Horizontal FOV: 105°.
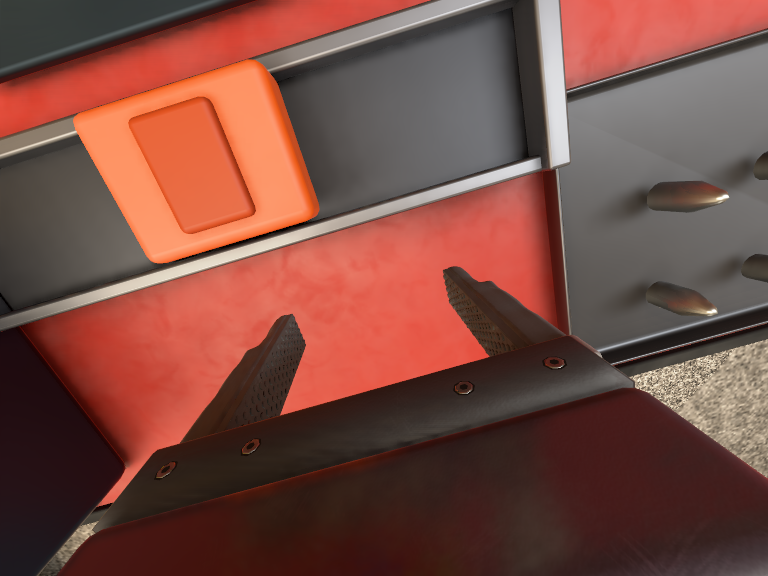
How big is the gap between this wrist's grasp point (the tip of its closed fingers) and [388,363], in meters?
0.167

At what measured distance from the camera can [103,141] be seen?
17.4 cm

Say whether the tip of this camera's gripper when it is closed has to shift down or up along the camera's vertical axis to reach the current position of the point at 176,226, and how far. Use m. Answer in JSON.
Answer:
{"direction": "up", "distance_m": 0.053}

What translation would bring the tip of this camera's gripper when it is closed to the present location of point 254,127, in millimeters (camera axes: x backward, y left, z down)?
(9, 70, -109)

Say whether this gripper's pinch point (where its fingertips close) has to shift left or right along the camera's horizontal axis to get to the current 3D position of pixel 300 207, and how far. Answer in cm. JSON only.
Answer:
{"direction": "left", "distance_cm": 4.7}

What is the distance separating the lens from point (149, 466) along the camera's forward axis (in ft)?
0.232

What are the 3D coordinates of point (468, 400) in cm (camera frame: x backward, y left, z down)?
(-6.2, -1.8, 2.4)

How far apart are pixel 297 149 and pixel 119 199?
0.115m

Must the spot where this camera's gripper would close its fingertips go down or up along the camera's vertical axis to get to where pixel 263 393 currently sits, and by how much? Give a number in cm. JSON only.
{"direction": "down", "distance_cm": 3.1}

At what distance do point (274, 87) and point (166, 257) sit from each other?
0.131 m

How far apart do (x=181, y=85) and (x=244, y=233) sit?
87mm

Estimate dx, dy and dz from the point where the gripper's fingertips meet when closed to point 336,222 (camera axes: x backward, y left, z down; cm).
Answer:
(-5.2, 3.1, -6.6)

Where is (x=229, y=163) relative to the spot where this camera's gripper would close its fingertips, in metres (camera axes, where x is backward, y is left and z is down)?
(0.009, 0.086, -0.088)

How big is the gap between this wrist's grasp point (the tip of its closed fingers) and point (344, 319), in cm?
13.5

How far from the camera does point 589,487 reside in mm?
40

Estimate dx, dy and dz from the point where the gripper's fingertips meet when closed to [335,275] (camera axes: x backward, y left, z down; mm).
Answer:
(-113, 42, -26)

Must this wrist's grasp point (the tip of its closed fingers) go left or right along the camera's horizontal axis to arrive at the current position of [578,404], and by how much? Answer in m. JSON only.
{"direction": "right", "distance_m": 0.043}

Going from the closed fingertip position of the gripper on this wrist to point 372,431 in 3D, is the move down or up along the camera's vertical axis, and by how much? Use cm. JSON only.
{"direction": "down", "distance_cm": 1.7}

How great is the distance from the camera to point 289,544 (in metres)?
0.044

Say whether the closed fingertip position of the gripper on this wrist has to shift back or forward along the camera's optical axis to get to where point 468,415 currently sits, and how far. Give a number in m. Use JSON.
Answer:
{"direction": "back", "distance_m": 0.127}
